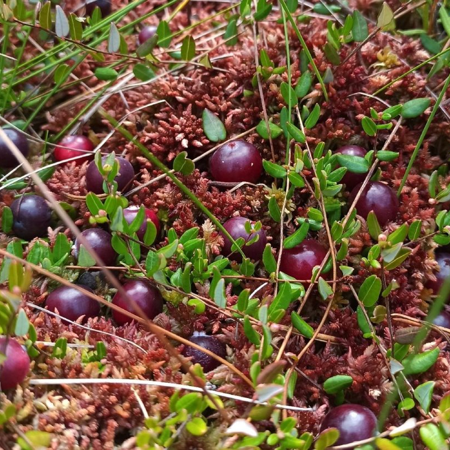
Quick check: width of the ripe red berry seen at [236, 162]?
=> 0.013 m.
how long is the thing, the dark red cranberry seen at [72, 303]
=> 0.011 m.
